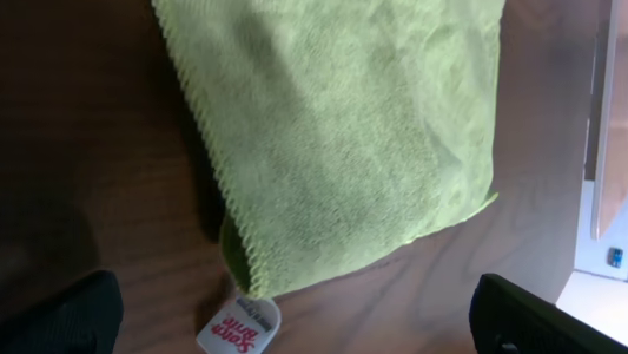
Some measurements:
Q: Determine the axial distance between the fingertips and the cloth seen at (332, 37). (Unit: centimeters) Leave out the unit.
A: 9.7
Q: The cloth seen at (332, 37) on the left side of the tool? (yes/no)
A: No
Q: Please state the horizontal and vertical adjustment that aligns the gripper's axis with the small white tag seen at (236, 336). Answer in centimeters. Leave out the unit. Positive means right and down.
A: (-1.8, 3.7)
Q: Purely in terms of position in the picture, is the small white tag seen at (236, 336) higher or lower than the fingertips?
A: Lower
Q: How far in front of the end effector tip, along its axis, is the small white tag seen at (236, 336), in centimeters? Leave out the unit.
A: 1.7
